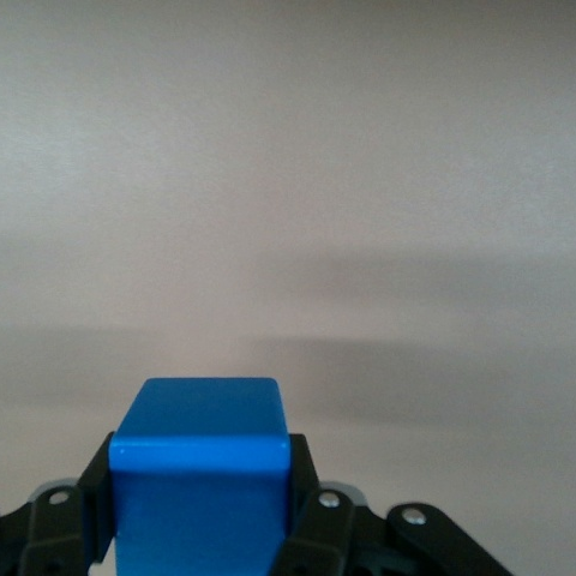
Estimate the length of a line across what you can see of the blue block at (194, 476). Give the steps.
Real size: about 4.9 cm
Edges: (112, 476), (288, 476)
Size in pixels = 288 - 112 = 176 px
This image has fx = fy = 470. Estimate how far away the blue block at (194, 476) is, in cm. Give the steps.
Distance = focal length * real size / size in pixels = 470 * 4.9 / 176 = 13.1 cm
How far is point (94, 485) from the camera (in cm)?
12.3
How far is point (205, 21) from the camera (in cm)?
27.2
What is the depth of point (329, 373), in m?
0.309
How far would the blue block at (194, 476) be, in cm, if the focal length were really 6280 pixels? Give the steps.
Distance = focal length * real size / size in pixels = 6280 * 4.9 / 176 = 174.8 cm
